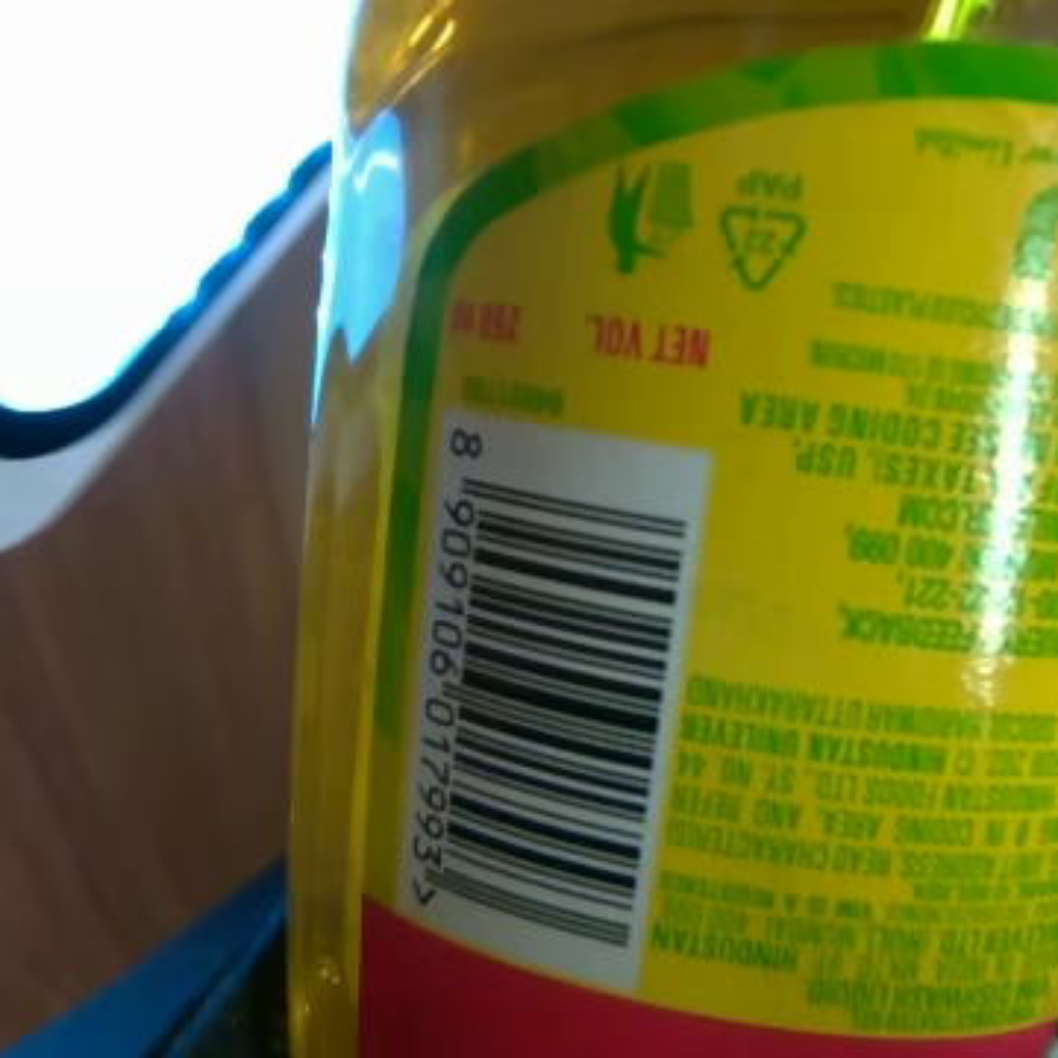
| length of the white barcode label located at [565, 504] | 32 mm. |
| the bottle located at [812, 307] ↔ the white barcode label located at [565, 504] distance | 17 mm. |
